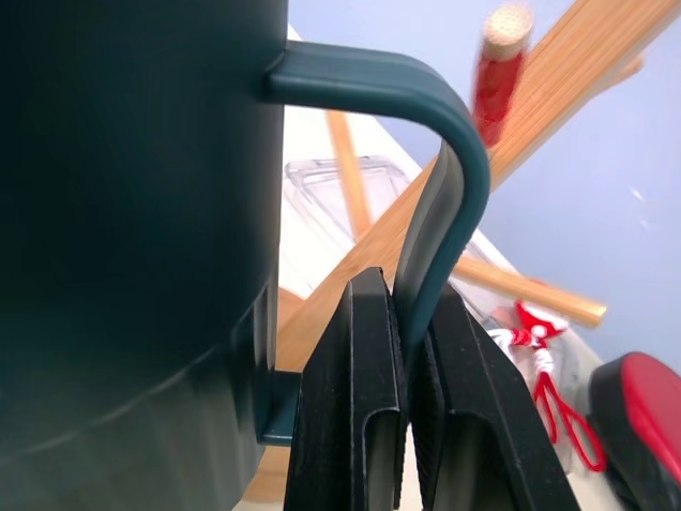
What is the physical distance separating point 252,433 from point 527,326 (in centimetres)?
37.6

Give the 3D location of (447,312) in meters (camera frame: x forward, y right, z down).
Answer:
(0.074, 0.018, 0.010)

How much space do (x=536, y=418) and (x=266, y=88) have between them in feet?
0.195

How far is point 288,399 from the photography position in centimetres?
10.3

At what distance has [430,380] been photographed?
64mm

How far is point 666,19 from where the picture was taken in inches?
4.99

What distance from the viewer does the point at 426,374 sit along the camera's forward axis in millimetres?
67

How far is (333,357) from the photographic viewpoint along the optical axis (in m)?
0.067

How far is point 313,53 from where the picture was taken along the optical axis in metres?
0.060

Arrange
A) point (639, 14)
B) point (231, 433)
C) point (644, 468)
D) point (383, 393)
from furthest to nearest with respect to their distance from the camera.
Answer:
point (644, 468) > point (639, 14) > point (231, 433) > point (383, 393)

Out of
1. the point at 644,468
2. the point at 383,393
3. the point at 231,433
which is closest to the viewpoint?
the point at 383,393

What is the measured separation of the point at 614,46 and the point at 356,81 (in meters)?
0.116

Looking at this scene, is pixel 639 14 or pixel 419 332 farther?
pixel 639 14

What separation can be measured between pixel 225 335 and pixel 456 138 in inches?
1.95

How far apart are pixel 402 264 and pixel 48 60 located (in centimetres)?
6.0

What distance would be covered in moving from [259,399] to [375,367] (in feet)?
0.136

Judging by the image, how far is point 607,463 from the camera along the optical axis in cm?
36.7

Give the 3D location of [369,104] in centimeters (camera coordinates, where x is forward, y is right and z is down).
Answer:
(5.5, 0.4, -2.0)

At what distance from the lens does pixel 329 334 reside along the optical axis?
7.1 cm

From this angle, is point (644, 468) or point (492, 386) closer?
point (492, 386)

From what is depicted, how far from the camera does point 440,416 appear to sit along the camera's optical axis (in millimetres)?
61

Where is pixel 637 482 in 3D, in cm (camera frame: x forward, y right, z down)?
(33.4, 23.5, 18.0)

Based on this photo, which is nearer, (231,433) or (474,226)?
(474,226)
